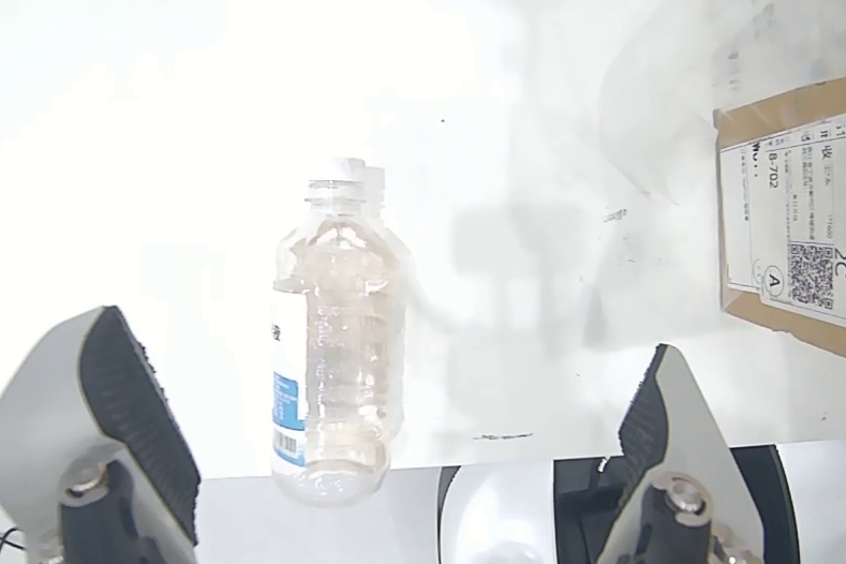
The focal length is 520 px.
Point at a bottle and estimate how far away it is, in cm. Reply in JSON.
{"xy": [336, 290], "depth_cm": 27.0}
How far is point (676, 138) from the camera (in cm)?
27.7
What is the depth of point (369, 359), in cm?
28.1
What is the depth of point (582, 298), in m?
0.30
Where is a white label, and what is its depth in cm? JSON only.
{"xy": [288, 306], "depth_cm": 25.7}
